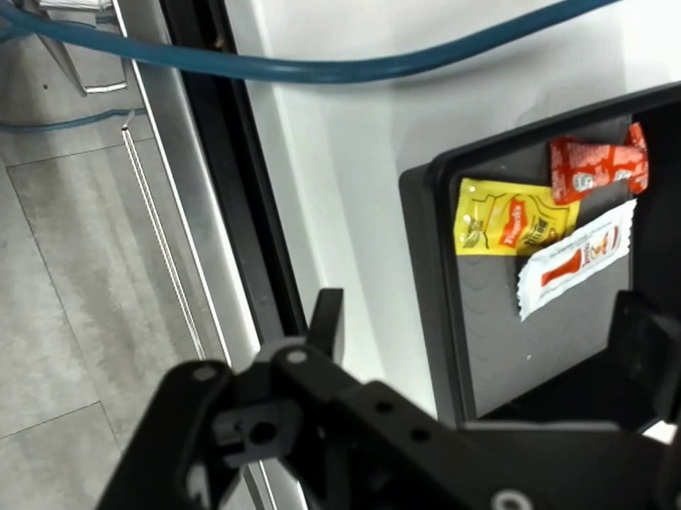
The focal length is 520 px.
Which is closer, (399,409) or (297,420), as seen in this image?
(399,409)

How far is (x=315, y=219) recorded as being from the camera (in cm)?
22.5

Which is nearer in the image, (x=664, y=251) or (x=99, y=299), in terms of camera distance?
(x=664, y=251)

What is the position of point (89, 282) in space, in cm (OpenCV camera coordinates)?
(-47.9, 5.3, 104.0)

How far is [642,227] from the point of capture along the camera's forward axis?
28.5 cm

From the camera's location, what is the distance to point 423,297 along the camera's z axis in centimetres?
23.4

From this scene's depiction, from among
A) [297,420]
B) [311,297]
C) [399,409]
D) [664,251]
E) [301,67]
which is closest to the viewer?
[399,409]

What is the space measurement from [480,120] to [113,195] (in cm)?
92.6

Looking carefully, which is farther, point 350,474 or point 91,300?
point 91,300

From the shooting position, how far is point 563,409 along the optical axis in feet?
0.910

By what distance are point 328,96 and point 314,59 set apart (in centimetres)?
1.5

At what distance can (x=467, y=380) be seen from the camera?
7.99 inches

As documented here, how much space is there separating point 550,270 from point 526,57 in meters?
0.107

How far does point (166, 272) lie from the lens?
109.4 centimetres

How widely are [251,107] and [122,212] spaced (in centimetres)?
90.4

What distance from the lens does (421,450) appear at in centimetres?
8.1

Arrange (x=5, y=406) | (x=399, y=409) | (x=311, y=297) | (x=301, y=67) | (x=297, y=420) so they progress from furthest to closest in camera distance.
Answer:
(x=5, y=406) → (x=311, y=297) → (x=301, y=67) → (x=297, y=420) → (x=399, y=409)

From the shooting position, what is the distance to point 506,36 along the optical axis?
0.742 feet

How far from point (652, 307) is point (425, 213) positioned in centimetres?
8.0

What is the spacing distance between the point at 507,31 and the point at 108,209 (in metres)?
0.951

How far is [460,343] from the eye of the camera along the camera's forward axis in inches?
7.76

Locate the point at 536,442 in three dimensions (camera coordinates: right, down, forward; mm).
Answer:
(35, 33, 90)

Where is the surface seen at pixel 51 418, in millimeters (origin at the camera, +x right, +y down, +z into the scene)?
(-561, 321, 1062)
